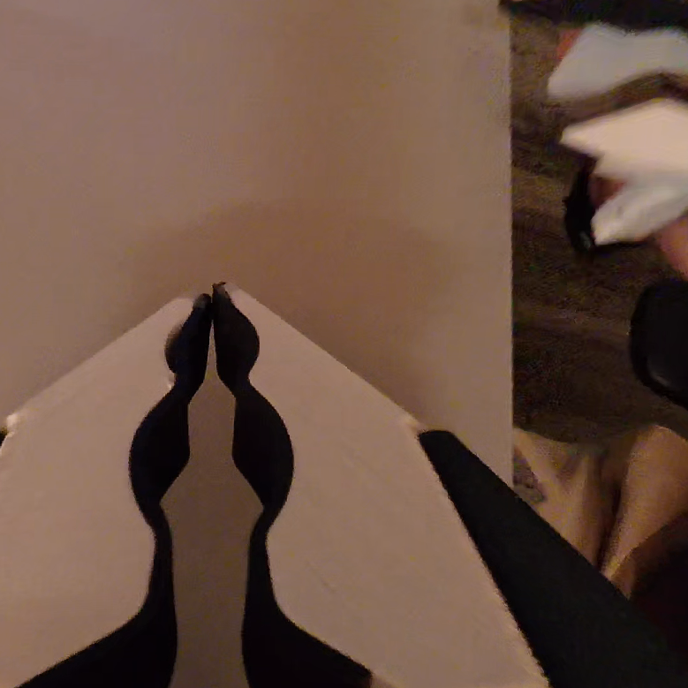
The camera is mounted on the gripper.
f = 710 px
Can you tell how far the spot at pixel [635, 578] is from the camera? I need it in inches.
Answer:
14.7 in
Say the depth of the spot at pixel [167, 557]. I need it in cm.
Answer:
7.6 cm
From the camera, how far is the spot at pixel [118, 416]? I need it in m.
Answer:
0.094 m
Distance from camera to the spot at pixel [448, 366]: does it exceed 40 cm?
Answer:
no
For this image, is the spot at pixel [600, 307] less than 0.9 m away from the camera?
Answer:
no
